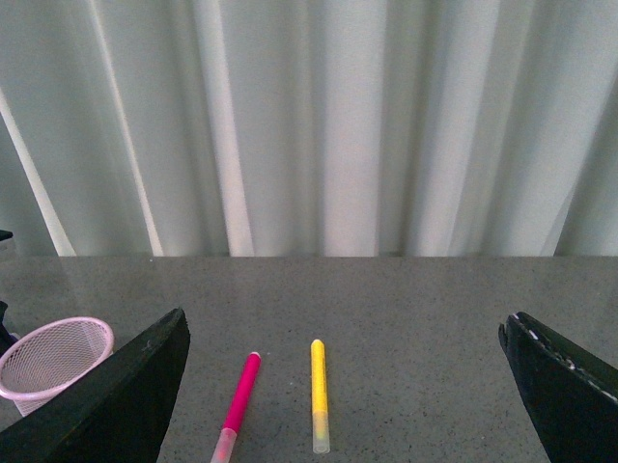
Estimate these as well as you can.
Horizontally speaking, is the pink pen at (x=237, y=400) right of the tool tip? (Y/N) N
The pink cup at (x=50, y=358) is on the left or the right of the end effector? left
After going 40 cm forward, am I still short of the pink cup at (x=50, y=358)? (Y/N) N
Where does the pink pen at (x=237, y=400) lie vertically with respect to the gripper's line of approach, according to the wrist camera? down: 27.0 cm
Looking at the wrist feed, should the fingers be moved up or down to point at the pink cup at (x=50, y=358)? down
